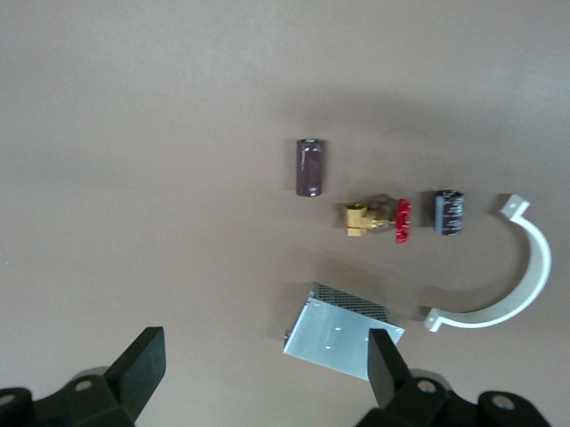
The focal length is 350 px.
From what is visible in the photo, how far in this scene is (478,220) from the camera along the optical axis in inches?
16.37

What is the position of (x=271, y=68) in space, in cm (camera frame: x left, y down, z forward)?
(1.8, -15.9, 36.8)

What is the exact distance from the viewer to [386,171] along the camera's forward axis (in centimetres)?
40.1

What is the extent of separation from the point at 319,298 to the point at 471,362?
0.258 metres

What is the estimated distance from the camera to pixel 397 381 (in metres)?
0.114

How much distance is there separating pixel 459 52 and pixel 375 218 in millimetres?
193

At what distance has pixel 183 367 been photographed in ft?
1.738

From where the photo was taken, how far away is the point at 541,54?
1.143ft

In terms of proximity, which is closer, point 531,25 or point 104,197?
point 531,25

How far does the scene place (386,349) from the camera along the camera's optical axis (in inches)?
5.06

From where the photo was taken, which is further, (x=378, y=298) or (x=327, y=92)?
(x=378, y=298)

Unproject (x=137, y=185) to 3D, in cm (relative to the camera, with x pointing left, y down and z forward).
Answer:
(18.6, -3.9, 42.5)

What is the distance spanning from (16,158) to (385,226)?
453mm

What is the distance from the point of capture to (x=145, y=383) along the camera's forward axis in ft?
0.433

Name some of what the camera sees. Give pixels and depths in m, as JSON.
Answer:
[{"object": "small black capacitor", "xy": [450, 213], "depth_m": 0.386}, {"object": "dark maroon capacitor", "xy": [310, 166], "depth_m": 0.379}, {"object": "silver box", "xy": [344, 331], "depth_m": 0.441}]

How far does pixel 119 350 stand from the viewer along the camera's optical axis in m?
0.523

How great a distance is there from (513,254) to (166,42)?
478 mm

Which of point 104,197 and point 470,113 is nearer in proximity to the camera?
point 470,113
